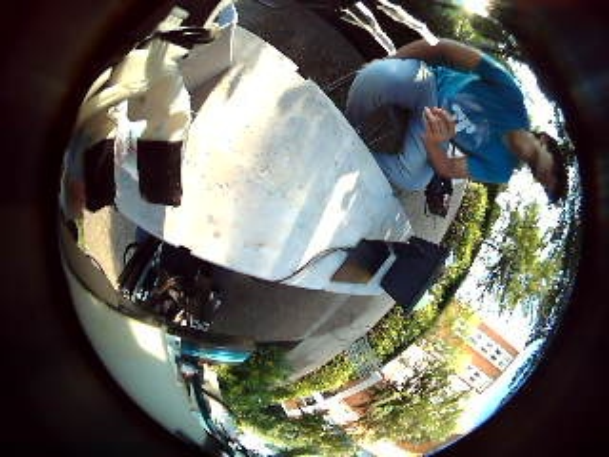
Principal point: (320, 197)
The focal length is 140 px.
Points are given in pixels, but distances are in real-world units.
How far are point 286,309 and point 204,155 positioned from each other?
1591mm

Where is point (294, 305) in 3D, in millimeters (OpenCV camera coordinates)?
(-255, 1013, 1357)

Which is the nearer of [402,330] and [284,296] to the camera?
[284,296]

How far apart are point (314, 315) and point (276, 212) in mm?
1814

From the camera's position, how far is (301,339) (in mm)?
1760

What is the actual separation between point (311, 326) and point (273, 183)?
2.17 metres

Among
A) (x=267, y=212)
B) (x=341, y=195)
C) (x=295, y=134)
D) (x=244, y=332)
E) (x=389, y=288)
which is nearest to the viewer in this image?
(x=295, y=134)

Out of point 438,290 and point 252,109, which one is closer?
point 252,109

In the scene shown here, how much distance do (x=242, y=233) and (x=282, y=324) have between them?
5.478 feet

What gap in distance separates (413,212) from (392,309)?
3.29 metres

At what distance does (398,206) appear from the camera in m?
0.70

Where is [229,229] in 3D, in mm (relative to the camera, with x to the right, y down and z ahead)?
(-241, 50, 352)

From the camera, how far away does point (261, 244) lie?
415 mm

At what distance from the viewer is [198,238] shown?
1.046 ft

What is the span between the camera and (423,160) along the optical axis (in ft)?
1.57

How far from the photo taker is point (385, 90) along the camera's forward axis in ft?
1.14

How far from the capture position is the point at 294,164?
37.4cm

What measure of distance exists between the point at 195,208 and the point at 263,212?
18.3cm

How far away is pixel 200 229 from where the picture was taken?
0.31 m

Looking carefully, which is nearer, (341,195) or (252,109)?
(252,109)

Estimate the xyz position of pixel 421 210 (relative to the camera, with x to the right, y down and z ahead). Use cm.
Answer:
(163.3, -0.8, 195.0)

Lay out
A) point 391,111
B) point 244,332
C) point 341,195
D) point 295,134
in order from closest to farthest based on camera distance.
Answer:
point 295,134 < point 341,195 < point 391,111 < point 244,332

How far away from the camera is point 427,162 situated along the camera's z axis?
47.5 centimetres
